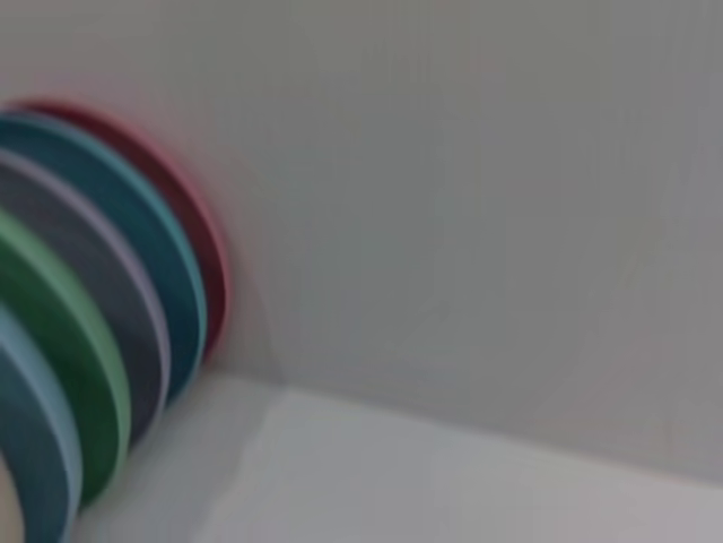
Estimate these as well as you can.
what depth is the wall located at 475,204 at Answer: I'd say 31.7 cm.
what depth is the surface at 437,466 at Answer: I'd say 37.7 cm.
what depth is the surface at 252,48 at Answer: I'd say 32.6 cm.
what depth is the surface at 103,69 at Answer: I'd say 35.7 cm.
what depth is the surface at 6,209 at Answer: I'd say 30.1 cm.
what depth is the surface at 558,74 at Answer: I'd say 28.5 cm.
